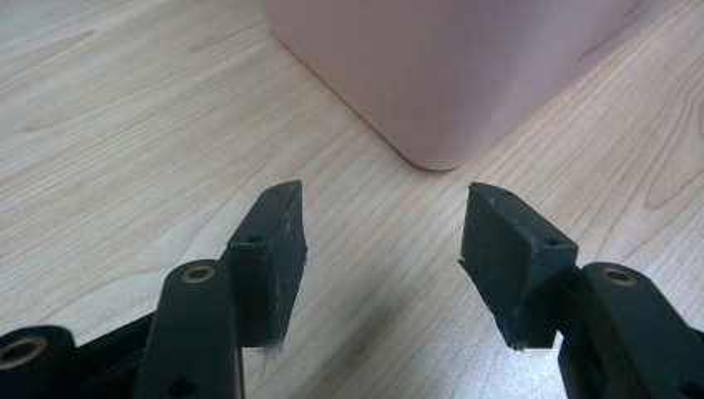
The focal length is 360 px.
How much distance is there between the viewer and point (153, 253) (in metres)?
0.146

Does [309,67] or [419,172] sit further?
[309,67]

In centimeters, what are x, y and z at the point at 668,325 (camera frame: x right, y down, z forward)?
(4.9, 2.0, 5.6)

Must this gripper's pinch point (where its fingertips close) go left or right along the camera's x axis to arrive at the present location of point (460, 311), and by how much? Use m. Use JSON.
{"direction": "right", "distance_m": 0.032}

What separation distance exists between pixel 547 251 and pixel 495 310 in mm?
24

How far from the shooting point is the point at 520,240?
0.252 ft

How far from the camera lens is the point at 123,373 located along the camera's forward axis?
0.064 m

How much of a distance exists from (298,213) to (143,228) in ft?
0.286

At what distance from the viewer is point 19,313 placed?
0.134m

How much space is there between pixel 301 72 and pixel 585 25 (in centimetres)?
13.1

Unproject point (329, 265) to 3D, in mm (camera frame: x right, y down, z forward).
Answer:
(-9, 26, 144)

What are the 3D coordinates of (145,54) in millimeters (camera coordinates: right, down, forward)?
(-117, -82, 202)

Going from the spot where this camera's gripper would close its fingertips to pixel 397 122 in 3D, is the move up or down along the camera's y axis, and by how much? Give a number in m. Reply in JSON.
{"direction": "up", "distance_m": 0.041}

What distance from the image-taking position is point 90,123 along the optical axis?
0.177 meters

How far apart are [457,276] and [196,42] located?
19.0 cm

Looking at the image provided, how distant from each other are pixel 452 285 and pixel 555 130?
0.328 ft

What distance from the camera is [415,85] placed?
0.426 ft

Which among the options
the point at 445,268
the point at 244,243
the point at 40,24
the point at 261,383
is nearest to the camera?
the point at 244,243

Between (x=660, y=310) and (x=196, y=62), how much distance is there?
0.217 meters

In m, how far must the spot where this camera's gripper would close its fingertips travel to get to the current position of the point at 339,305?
0.042

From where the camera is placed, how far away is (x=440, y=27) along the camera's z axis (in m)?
0.105

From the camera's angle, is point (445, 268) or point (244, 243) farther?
point (445, 268)

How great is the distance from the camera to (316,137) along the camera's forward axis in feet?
0.573

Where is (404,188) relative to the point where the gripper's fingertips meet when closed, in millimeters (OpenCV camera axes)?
(14, -12, 48)

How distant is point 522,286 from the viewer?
76 mm

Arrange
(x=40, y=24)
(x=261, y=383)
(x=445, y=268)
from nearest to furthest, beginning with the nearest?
1. (x=261, y=383)
2. (x=445, y=268)
3. (x=40, y=24)

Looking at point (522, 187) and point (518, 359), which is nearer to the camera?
point (518, 359)
